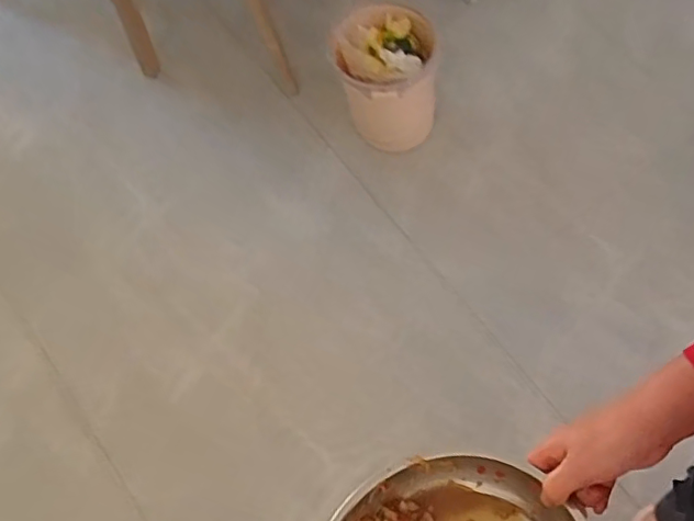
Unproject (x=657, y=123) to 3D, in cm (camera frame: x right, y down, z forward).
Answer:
(78.3, -34.9, 152.6)

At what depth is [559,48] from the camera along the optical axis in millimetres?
1650

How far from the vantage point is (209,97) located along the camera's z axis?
5.623ft

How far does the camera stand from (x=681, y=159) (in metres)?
1.474

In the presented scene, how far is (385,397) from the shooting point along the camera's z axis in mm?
1326

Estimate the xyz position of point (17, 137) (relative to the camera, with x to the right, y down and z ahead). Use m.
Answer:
(-0.814, -0.303, 1.872)

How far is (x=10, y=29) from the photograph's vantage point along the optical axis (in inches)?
71.71

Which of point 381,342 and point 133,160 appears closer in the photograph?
point 381,342

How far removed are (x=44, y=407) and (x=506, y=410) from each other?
0.947 meters

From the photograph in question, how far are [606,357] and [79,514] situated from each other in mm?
1094

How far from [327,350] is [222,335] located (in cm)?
22.4

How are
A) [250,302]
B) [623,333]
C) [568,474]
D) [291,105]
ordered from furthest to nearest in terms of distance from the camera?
1. [291,105]
2. [250,302]
3. [623,333]
4. [568,474]

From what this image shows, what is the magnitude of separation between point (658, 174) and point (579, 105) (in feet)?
0.891

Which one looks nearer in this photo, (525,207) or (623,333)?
(623,333)

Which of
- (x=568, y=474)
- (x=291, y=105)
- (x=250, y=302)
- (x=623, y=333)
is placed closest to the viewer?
(x=568, y=474)

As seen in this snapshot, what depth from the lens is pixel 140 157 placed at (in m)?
1.673

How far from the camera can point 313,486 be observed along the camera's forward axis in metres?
1.274

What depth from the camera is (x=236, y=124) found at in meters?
1.662

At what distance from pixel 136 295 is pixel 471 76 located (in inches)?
37.11

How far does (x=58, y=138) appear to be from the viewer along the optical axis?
1.820 meters

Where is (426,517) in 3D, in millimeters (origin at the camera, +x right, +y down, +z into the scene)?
(69, 221, 529)

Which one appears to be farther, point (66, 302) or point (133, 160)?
point (133, 160)

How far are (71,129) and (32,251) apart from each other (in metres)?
0.379
